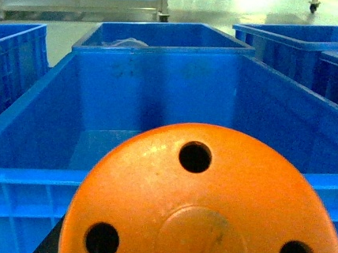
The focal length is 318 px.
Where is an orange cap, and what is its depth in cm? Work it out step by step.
Pixel: (199, 227)
Endpoints: (67, 212), (327, 212)
Span in pixels = 327 - 67 = 260 px
Physical span ~ 5.6 cm
Depth = focal length * physical span / span in pixels = 318 * 5.6 / 260 = 6.8 cm
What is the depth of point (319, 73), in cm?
61.3
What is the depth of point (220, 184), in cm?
6.8
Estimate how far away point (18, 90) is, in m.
0.792
